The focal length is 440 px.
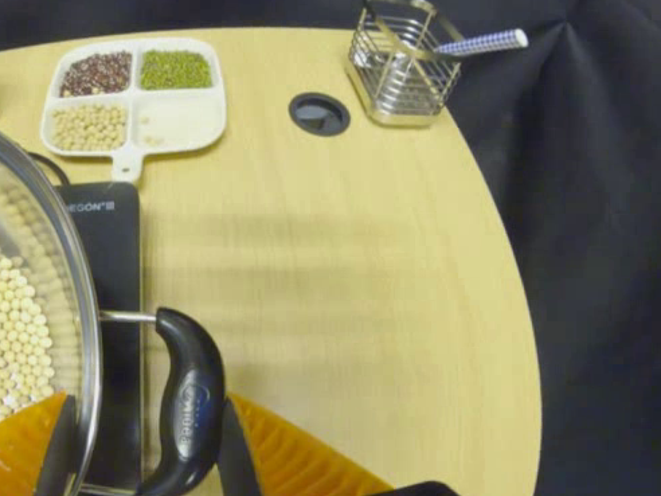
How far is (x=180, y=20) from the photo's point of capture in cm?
44.0

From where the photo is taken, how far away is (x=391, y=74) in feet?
1.109

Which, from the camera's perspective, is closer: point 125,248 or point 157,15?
point 125,248

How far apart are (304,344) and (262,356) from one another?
1.07 inches

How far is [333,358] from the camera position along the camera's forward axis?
10.42 inches

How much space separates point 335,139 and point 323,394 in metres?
0.224

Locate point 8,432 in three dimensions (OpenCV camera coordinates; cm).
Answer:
(-8.6, 6.5, 8.9)

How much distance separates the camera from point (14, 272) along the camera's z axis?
0.168 metres

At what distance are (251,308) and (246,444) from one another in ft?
0.517

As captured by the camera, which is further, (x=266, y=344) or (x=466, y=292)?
(x=466, y=292)

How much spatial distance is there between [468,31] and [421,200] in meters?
0.404

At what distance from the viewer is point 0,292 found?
0.535ft

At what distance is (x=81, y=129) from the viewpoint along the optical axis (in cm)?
28.7

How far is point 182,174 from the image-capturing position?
299 mm

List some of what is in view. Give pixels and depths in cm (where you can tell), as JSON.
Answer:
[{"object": "tray", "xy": [136, 97], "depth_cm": 32.0}, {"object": "wire basket", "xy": [402, 61]}, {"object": "induction cooktop", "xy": [106, 278], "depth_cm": 21.2}]

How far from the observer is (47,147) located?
266 mm

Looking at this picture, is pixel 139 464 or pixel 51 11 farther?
pixel 51 11

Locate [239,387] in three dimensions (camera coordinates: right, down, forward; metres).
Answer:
(-0.048, 0.093, 0.239)
